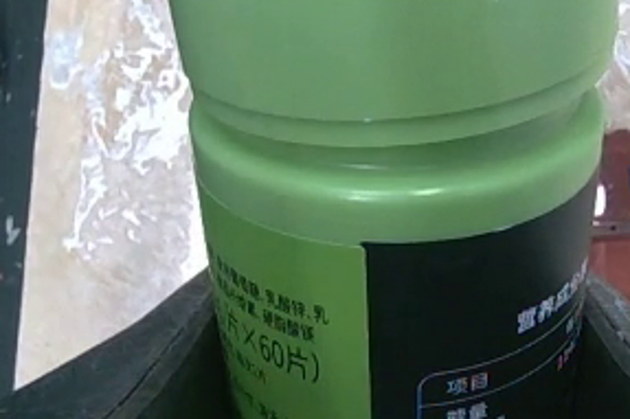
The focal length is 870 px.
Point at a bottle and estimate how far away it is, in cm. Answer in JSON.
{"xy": [391, 18], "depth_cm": 7.5}
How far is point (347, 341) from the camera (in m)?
0.092
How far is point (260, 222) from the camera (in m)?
0.089
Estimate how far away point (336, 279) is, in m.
0.089
